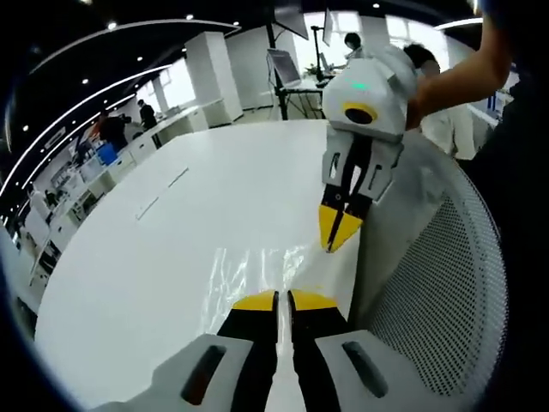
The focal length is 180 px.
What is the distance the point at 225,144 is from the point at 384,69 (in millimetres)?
714

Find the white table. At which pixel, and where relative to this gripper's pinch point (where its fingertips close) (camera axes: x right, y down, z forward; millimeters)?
[154, 257], offset (-268, 58, 192)

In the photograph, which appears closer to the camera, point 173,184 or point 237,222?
point 237,222

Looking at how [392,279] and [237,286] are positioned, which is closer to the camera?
[392,279]

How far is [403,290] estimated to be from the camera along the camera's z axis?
17.2 cm

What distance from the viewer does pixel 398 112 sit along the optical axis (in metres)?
0.102

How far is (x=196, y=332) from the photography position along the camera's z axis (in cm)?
19.7

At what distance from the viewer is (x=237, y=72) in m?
4.024

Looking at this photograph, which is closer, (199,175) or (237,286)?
(237,286)

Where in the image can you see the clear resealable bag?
[250,268]

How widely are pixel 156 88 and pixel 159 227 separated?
22.248 ft

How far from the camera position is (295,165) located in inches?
18.86

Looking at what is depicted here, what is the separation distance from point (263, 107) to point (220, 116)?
4.327ft

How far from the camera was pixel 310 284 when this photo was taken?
0.237 m

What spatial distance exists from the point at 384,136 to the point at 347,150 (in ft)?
0.137

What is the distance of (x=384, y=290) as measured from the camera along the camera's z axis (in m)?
0.202

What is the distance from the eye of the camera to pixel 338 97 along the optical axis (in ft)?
0.368

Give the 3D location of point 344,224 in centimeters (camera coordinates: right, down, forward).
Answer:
(6.3, 1.7, 17.0)

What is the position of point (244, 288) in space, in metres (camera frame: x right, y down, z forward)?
(-0.052, 0.121, 0.247)
